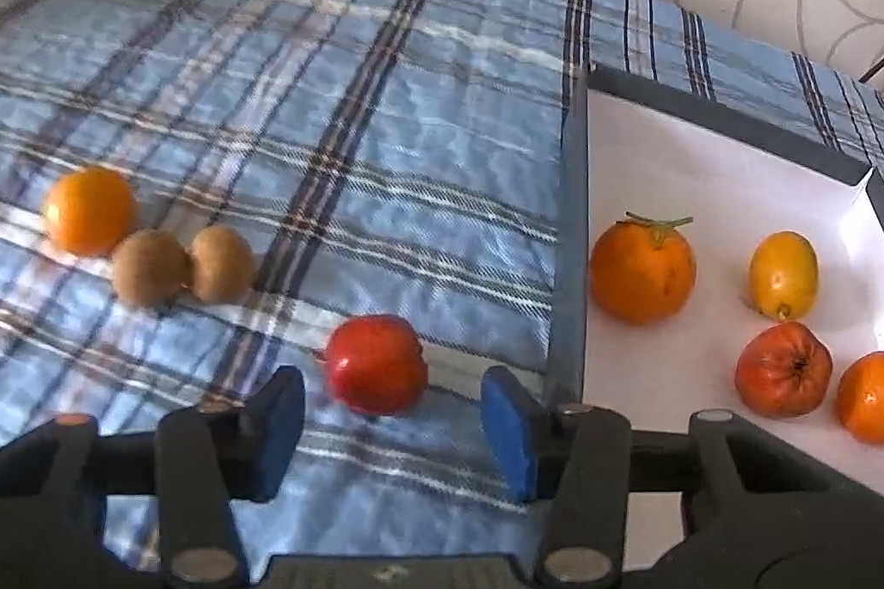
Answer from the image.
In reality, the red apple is 1.1 inches wide.
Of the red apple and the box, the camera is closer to the red apple.
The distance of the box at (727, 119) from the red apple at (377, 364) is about 8.3 inches.
